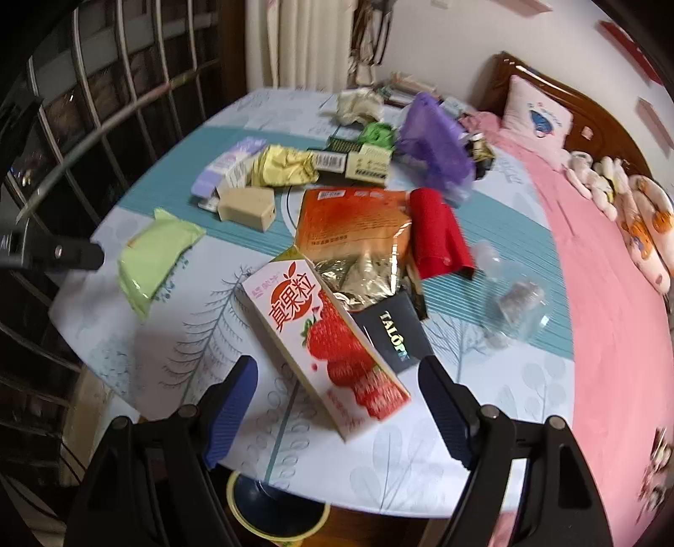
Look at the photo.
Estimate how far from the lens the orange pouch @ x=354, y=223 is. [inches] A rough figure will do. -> Approx. 9in.
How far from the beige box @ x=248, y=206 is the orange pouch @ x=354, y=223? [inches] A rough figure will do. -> Approx. 4in.
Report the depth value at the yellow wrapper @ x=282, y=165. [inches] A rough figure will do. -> Approx. 10in.
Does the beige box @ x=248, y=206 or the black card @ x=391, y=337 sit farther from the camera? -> The beige box.
